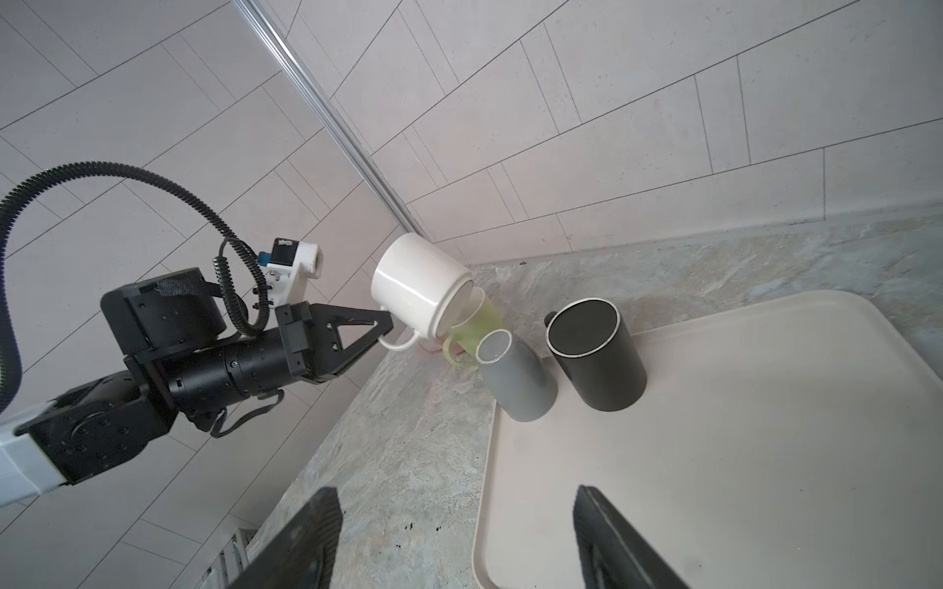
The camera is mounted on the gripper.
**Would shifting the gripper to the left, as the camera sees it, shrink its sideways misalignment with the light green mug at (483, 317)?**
No.

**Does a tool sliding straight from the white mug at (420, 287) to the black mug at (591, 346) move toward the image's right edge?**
Yes.

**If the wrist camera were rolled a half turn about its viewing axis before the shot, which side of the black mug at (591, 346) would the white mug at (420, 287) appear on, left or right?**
Right.

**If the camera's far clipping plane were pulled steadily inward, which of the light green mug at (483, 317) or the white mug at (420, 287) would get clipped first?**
The light green mug.

